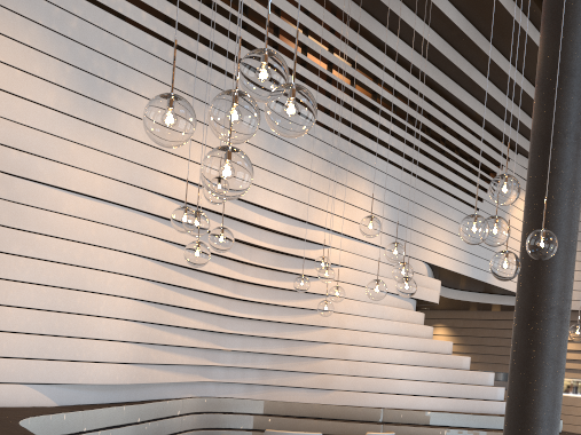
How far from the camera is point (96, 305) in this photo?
26.2ft

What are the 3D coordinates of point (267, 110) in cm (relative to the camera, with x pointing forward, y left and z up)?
(331, 7, 33)

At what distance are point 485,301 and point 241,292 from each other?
29.6 feet

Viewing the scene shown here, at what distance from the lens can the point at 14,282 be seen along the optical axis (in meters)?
7.20

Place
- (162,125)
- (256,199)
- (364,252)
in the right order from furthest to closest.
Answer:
1. (364,252)
2. (256,199)
3. (162,125)

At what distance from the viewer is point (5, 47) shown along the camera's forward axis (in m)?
7.23

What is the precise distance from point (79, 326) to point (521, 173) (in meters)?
11.7

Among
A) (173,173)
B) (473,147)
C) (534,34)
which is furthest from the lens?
(473,147)

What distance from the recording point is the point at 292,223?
35.6 feet

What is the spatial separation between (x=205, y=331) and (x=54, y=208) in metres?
3.09

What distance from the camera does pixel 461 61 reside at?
13.9 meters

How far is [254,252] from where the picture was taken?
10.5 meters

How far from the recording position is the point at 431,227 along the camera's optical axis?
14193 millimetres

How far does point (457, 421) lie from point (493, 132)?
599 cm

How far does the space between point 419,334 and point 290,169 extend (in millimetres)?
3475

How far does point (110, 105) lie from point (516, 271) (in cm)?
391

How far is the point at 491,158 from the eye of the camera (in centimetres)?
1665

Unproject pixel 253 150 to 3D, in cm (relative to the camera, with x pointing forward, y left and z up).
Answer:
(1004, 35, 62)

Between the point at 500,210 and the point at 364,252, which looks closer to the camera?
the point at 364,252

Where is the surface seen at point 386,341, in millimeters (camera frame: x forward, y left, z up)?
(12229, -1169, -1492)

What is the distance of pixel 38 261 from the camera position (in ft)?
24.3

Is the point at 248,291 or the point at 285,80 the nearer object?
the point at 285,80

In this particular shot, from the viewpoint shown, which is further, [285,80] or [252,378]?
[252,378]
